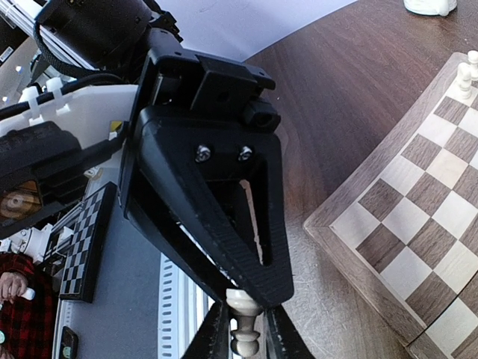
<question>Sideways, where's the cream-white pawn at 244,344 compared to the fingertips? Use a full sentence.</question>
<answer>Taken left-right from the claw, the cream-white pawn at 244,344 is located 1 mm to the left.</answer>
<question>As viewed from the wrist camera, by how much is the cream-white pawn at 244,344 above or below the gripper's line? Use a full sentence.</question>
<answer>Looking through the wrist camera, the vertical separation between the gripper's forward line and the cream-white pawn at 244,344 is 2 mm down.</answer>
